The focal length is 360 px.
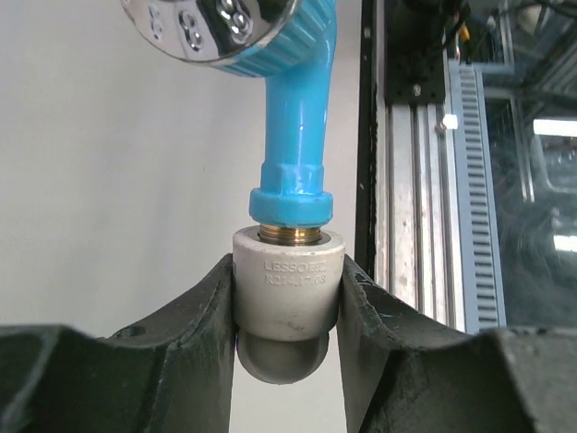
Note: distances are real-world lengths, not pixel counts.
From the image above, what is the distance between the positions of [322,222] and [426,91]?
37.8cm

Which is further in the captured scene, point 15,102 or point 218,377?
point 15,102

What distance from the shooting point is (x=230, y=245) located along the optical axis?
0.388m

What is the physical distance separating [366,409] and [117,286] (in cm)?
34.9

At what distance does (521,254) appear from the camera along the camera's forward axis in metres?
0.367

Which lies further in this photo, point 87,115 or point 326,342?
point 87,115

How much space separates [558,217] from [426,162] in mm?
150

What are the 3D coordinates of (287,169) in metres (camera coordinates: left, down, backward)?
(0.000, -0.015, -0.112)

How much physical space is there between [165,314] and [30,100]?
0.510 metres

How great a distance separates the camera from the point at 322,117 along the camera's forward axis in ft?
0.377

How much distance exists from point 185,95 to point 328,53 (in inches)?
15.03

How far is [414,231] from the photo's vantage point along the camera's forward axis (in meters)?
0.382

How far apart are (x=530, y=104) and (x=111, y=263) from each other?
1.697 feet

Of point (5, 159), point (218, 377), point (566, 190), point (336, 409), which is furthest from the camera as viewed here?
point (5, 159)

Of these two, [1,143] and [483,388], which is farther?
[1,143]

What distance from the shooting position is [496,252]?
14.53 inches

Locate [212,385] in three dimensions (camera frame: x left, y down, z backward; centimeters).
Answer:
(2.0, 4.5, -9.5)

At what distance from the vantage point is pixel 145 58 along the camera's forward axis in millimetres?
473

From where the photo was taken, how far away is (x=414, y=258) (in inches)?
14.71

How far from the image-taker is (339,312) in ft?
0.424

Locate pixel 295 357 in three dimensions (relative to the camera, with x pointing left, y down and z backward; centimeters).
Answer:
(-0.2, 4.5, -11.3)

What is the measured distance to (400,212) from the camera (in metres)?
0.390

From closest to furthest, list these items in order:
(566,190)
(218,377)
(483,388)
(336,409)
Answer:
(483,388) → (218,377) → (336,409) → (566,190)
